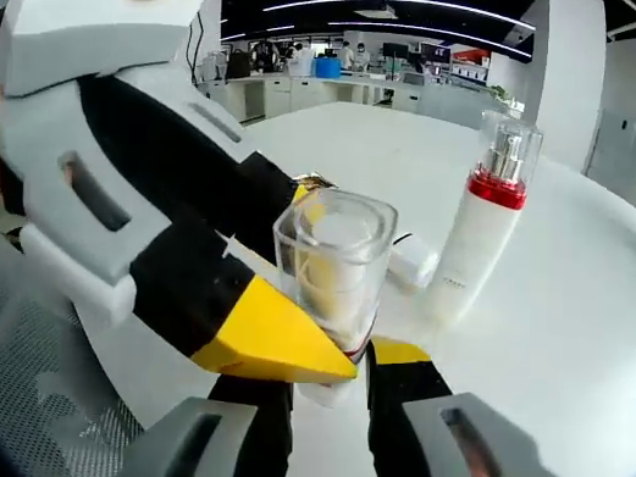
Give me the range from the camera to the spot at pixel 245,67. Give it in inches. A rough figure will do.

Looks like 114in.

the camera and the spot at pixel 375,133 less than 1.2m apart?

Yes.

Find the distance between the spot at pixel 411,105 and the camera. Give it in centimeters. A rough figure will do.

I'd estimate 193cm.

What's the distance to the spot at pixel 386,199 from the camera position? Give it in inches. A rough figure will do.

It's 14in away.

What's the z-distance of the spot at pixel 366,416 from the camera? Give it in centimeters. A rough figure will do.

Estimated at 14cm.

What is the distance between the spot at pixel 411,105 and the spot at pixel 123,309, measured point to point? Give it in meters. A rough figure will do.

2.39m

